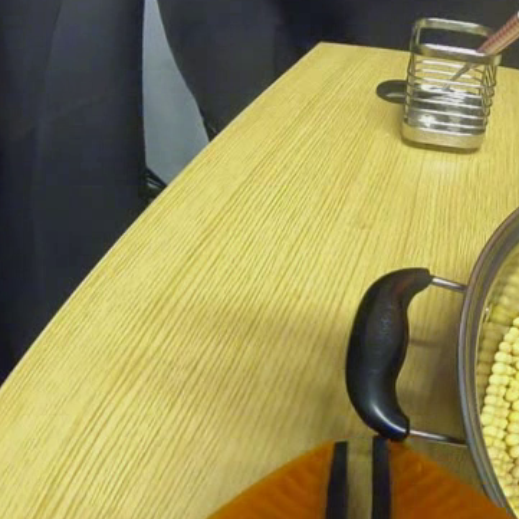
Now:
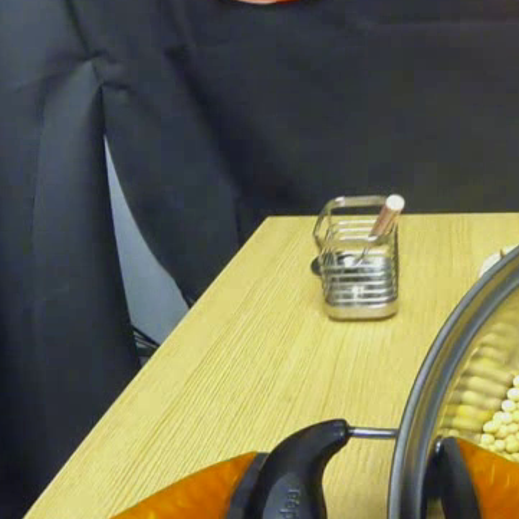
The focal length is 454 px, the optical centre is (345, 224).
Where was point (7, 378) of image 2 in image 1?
[16, 199]
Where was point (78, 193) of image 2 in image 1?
[109, 8]
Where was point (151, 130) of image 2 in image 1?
out of view
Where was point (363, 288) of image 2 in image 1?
[425, 133]
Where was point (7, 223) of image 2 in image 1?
[37, 38]
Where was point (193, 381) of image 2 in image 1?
[235, 205]
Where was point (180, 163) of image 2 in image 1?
out of view
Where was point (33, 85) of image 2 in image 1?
out of view
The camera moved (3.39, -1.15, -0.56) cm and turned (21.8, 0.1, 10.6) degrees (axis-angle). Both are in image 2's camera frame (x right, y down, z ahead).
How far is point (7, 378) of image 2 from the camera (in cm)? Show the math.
In image 1: (16, 199)
Lens distortion: too large to triangulate
Estimated depth ≈ 41.7 cm
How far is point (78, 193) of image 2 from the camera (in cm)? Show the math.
In image 1: (109, 8)
Lens distortion: too large to triangulate
Estimated depth ≈ 52.8 cm
